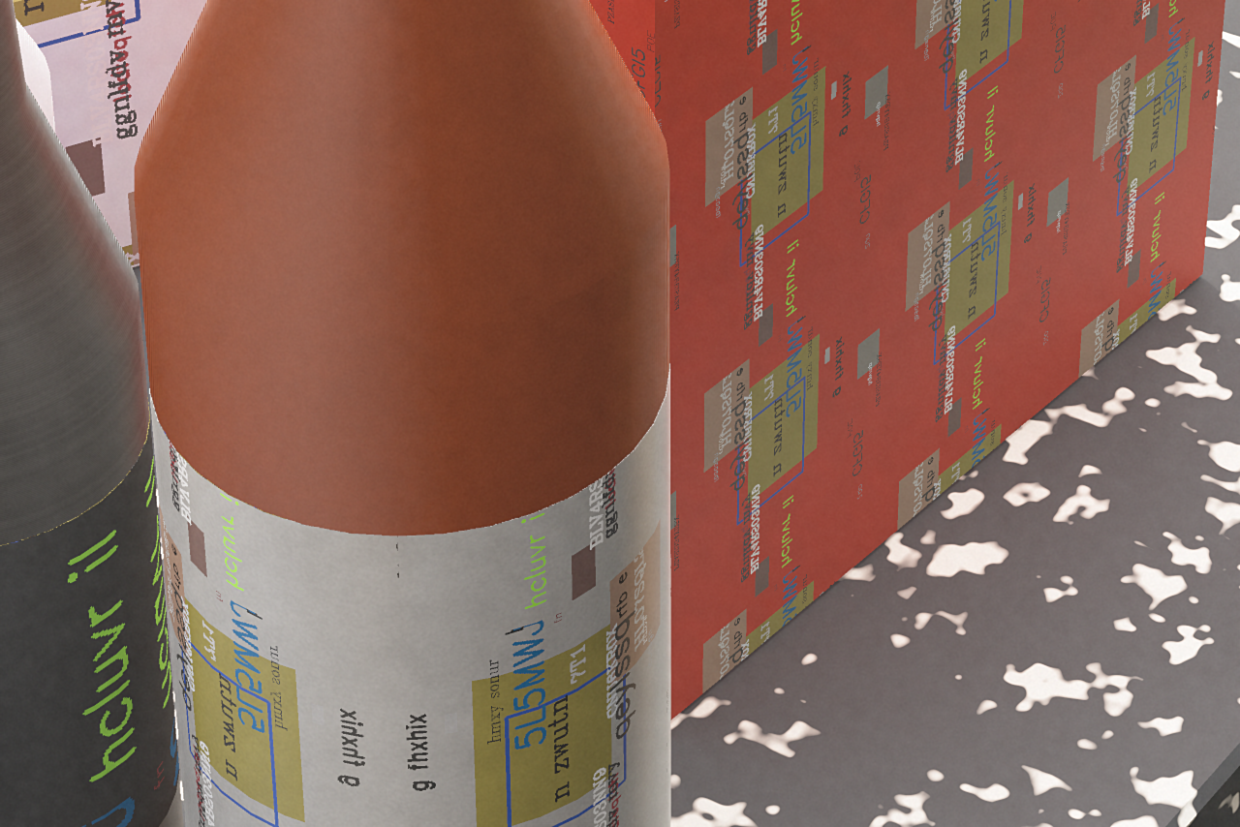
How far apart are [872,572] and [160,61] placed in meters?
0.171

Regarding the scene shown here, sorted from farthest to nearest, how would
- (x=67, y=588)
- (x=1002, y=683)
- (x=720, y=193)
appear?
(x=1002, y=683)
(x=720, y=193)
(x=67, y=588)

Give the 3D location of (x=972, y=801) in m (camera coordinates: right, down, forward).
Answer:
(0.061, 0.068, 0.903)

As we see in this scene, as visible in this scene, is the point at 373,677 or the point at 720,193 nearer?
the point at 373,677

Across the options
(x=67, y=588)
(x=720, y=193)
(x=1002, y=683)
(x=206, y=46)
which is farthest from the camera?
(x=1002, y=683)

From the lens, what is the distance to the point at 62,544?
2.583ft

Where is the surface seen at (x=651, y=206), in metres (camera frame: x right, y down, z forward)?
(0.004, -0.029, 0.725)

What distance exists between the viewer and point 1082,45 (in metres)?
0.936

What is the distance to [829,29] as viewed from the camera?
862 millimetres

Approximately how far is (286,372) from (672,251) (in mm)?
149

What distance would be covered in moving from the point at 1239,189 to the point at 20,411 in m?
0.347

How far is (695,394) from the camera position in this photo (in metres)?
0.877

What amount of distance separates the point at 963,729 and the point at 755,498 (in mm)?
56

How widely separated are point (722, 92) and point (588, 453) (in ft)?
0.413

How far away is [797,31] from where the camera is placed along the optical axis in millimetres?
854

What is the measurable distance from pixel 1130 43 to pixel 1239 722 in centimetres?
12.8

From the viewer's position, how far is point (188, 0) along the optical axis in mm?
987

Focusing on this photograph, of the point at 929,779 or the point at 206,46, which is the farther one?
the point at 929,779

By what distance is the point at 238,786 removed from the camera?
0.775 meters

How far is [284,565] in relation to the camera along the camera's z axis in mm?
738

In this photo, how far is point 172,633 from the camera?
778 millimetres

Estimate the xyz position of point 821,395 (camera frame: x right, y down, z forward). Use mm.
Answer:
(35, -3, 912)

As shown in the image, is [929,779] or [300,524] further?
[929,779]
